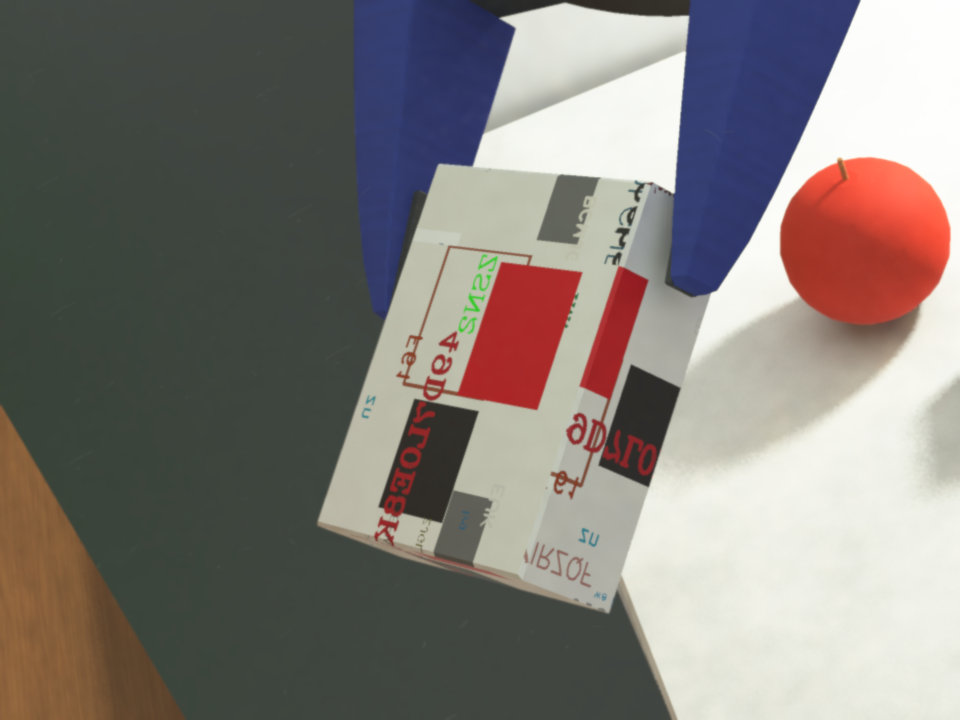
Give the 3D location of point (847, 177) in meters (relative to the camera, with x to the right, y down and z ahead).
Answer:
(0.147, -0.073, 1.034)

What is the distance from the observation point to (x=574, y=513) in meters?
0.495

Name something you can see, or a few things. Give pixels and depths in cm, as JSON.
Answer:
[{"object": "box", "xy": [521, 383], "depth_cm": 50.6}]

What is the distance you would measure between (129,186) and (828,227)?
7.705ft

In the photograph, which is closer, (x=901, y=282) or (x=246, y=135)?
(x=901, y=282)

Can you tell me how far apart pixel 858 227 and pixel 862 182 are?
0.021 metres

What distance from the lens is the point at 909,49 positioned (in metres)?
1.208

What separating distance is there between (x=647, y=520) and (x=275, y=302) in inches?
78.27

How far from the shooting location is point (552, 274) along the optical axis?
509 millimetres

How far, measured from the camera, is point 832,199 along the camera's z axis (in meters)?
1.030

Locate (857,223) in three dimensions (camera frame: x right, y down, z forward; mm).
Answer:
(149, -54, 1021)

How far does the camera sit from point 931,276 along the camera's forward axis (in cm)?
103.4

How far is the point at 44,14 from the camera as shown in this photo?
3.759 m

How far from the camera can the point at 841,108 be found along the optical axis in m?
1.190

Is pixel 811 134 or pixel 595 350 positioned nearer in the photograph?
pixel 595 350

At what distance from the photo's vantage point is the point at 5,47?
371.9 centimetres

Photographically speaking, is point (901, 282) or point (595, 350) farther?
point (901, 282)

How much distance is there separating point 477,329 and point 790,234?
1.762ft
